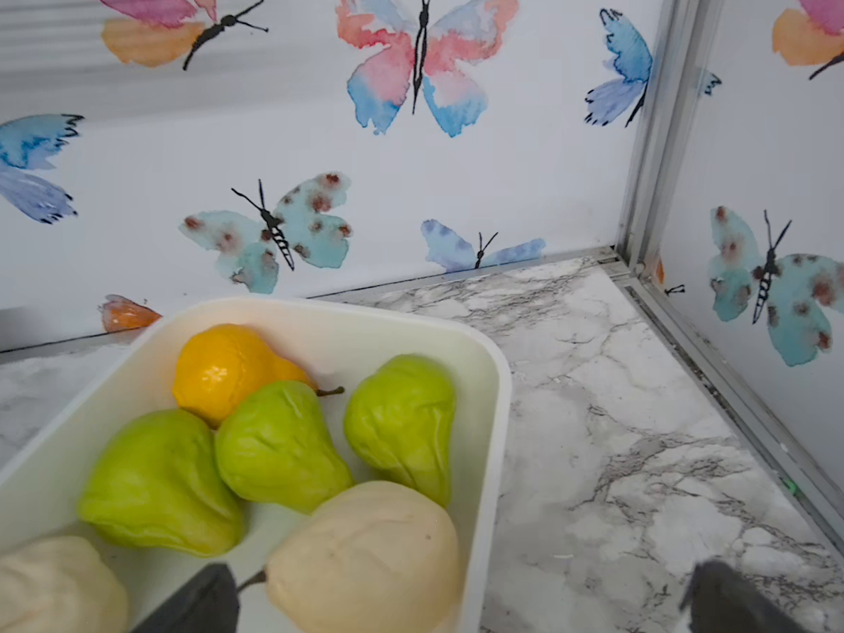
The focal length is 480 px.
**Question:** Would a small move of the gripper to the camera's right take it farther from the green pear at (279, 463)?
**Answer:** Yes.

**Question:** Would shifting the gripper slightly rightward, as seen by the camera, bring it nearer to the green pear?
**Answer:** No.

